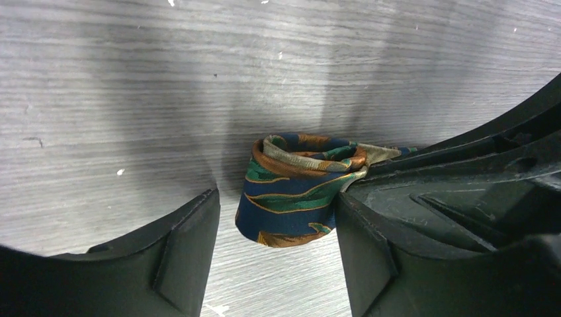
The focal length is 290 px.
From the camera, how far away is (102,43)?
99mm

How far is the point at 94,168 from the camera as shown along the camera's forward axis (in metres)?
0.118

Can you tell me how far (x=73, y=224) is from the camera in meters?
0.125

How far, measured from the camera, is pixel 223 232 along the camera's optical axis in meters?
0.166

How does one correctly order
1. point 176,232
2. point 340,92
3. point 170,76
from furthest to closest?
point 340,92 > point 170,76 > point 176,232

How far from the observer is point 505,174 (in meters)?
0.112

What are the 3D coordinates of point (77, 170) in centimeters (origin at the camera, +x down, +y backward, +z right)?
(0.4, -11.5, -8.2)

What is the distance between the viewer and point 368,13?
0.459ft

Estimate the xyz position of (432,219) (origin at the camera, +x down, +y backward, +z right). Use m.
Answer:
(0.030, -0.142, 0.076)

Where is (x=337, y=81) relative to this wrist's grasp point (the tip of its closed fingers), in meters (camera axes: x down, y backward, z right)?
(-0.059, -0.001, 0.032)

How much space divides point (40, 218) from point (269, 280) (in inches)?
5.67

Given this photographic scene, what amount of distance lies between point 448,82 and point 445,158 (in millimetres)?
74

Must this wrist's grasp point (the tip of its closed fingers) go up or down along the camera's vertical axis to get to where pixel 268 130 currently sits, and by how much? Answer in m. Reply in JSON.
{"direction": "up", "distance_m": 0.033}

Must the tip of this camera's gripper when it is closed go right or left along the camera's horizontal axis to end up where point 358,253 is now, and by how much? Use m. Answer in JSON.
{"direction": "right", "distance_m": 0.030}

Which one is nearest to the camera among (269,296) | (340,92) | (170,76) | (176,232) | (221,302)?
(176,232)

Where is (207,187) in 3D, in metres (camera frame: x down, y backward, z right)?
(0.014, -0.147, -0.037)

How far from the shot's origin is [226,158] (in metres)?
0.143

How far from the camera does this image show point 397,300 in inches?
2.73

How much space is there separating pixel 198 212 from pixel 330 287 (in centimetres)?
18.5

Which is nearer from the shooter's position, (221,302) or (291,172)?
(291,172)

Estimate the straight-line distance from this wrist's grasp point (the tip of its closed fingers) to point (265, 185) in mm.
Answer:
23

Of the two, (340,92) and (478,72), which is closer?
(340,92)

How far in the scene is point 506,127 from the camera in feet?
0.437

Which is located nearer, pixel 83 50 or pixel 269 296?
pixel 83 50

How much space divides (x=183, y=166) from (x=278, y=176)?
0.046 meters

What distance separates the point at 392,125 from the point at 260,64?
0.103m

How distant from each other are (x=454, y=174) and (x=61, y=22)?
0.533 feet
